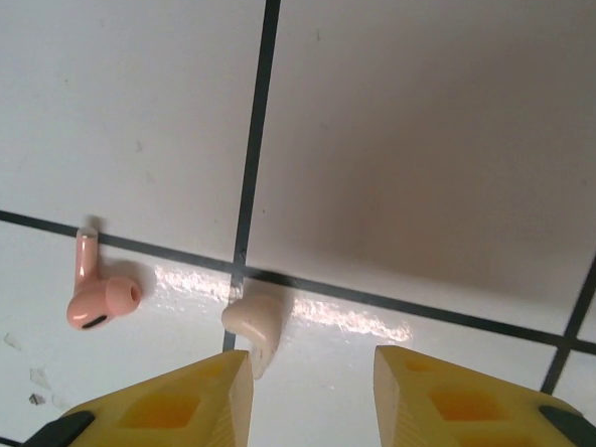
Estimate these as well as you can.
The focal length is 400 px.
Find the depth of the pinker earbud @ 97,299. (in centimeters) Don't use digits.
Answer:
twelve centimetres
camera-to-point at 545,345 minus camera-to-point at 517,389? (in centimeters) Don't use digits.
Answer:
five centimetres
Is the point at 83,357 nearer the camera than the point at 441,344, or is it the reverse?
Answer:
the point at 441,344
